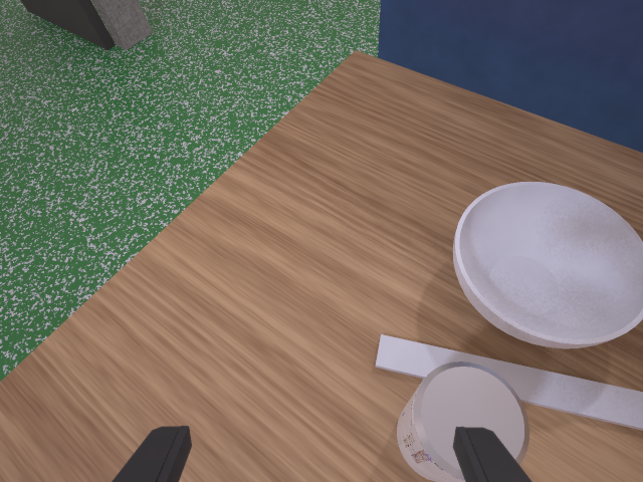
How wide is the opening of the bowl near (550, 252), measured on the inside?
6.0 inches
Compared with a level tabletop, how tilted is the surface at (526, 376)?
0 deg
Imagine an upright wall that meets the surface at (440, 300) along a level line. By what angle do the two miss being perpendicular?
0 deg
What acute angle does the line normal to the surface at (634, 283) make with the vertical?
77 deg
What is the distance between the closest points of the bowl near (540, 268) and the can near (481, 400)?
2.4 inches
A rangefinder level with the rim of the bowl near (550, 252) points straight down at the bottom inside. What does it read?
2.5 inches
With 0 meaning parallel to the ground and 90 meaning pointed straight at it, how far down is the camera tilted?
58 deg
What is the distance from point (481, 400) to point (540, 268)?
8.8 inches
